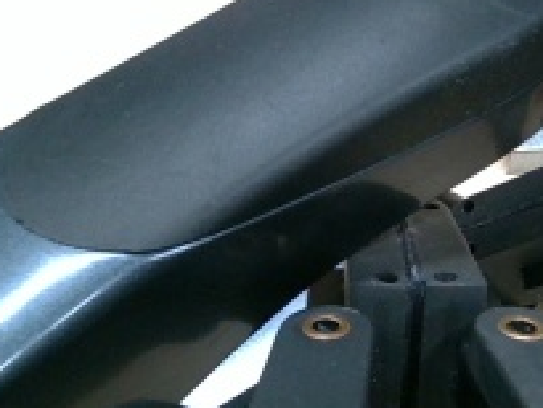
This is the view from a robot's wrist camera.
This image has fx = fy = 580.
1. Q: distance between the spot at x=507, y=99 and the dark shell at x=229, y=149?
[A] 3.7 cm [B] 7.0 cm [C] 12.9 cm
[A] 3.7 cm
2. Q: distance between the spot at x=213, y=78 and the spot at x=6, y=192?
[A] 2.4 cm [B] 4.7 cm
[A] 2.4 cm
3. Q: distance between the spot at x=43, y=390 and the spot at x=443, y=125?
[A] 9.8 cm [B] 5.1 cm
[B] 5.1 cm
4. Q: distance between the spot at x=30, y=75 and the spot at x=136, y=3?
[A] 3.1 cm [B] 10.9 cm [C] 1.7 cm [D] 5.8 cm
[D] 5.8 cm
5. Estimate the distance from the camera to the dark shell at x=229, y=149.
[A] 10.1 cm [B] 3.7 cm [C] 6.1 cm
[C] 6.1 cm
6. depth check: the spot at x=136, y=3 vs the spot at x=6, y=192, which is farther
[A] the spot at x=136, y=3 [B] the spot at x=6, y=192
[A] the spot at x=136, y=3
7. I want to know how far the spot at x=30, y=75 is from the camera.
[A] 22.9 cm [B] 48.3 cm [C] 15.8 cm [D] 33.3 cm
[A] 22.9 cm
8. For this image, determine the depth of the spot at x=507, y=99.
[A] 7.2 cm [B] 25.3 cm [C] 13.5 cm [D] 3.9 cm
[A] 7.2 cm
